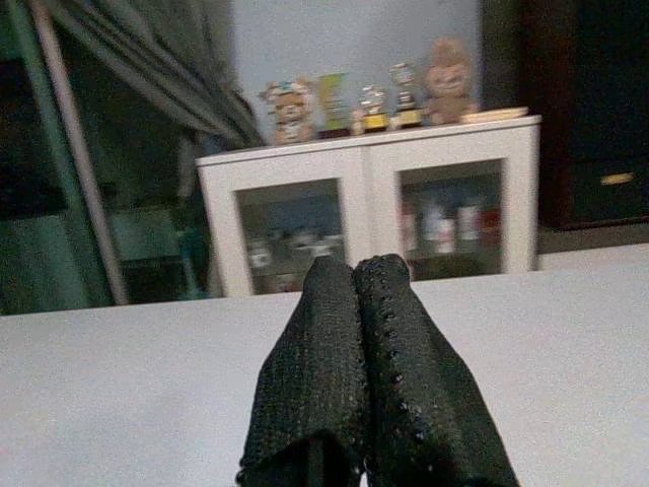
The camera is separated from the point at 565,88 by 35 inches.
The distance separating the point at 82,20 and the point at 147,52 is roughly 7 inches.
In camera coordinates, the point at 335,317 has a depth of 3 inches.
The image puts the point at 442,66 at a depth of 42 inches.
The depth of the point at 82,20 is 42 inches.
